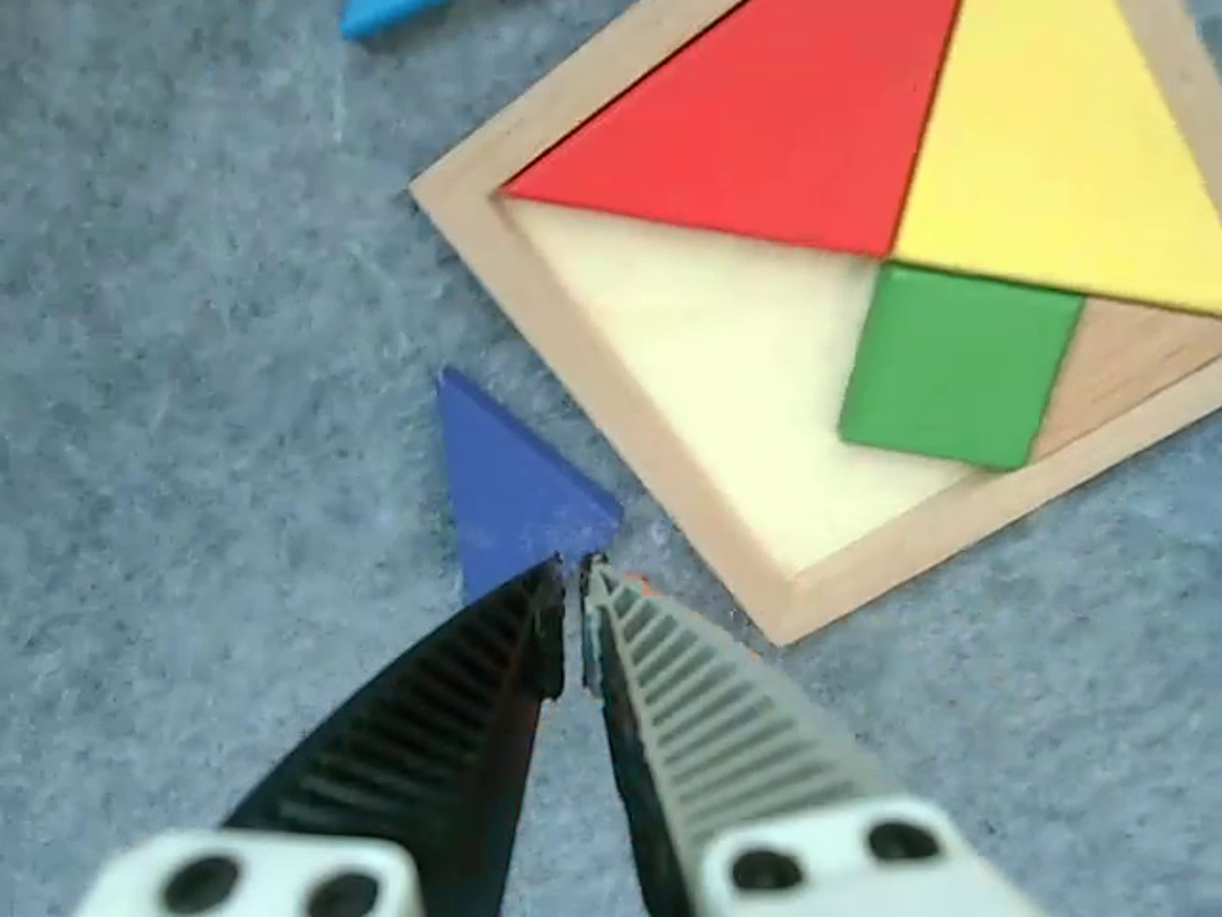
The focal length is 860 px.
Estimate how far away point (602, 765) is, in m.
0.211
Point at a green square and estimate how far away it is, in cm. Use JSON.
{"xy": [951, 381], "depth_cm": 16.0}
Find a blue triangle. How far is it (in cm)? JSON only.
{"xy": [524, 505], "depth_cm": 17.4}
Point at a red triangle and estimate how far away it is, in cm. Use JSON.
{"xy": [778, 128], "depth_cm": 14.5}
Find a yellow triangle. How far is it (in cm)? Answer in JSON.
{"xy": [1058, 180], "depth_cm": 14.7}
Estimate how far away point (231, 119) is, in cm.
15.6
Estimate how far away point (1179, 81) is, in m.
0.141
